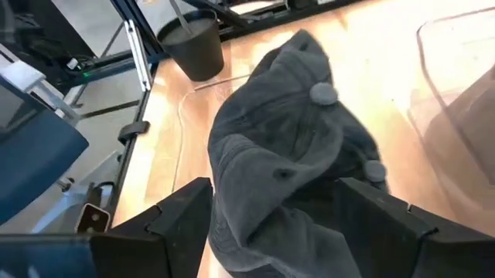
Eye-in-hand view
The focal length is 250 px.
Measured at the fingertips, my distance to the hat is 6 cm.
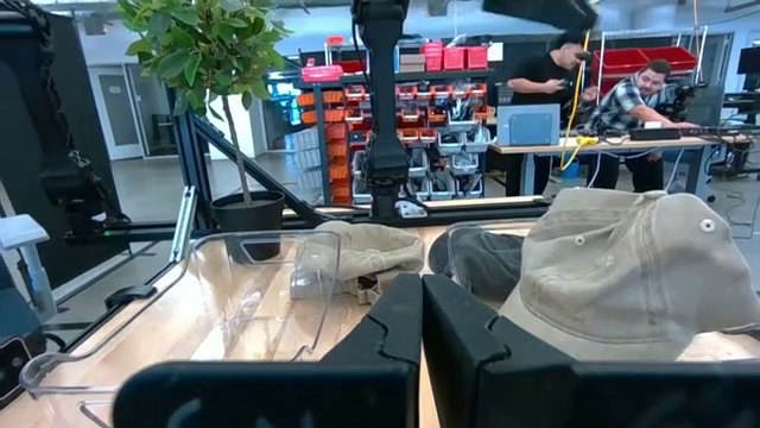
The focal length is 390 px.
Measured at the fingertips, my distance to the beige hat at (634, 279) is 23 cm.
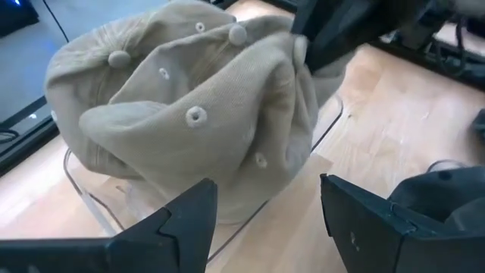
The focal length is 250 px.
Measured at the fingertips, my distance to the beige cloth at (208, 116) is 5 cm.
